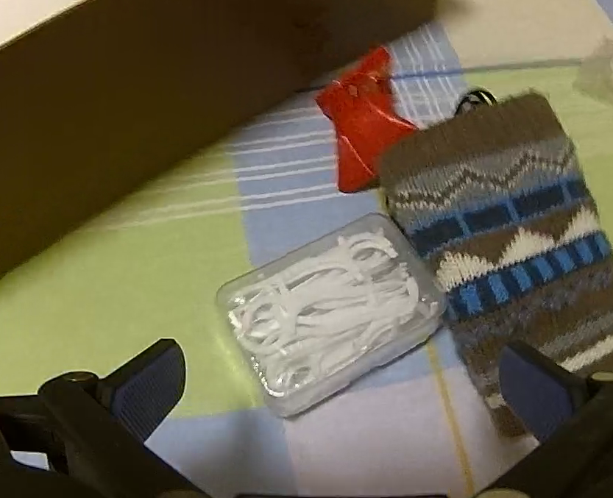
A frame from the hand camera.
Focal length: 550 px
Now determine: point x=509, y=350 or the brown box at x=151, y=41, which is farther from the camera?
the brown box at x=151, y=41
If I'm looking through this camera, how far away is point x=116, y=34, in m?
0.189 m
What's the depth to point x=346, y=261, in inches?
9.1 in
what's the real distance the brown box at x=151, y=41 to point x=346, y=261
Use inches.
4.8 in
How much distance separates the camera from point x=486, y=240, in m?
0.217 m
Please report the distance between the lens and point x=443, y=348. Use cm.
23.6 cm
